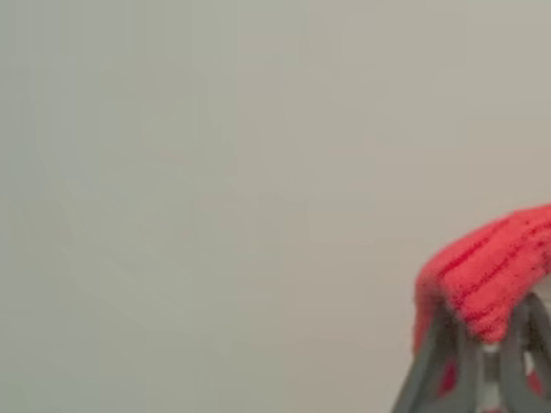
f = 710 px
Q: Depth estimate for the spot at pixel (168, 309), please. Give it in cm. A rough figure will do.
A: Roughly 33cm.
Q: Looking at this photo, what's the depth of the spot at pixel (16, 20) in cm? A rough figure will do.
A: 31cm or so.
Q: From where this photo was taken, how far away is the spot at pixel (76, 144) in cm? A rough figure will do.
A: I'd estimate 32cm.
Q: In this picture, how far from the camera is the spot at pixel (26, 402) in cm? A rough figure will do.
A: I'd estimate 34cm.
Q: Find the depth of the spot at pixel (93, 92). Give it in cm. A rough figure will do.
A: Estimated at 32cm.
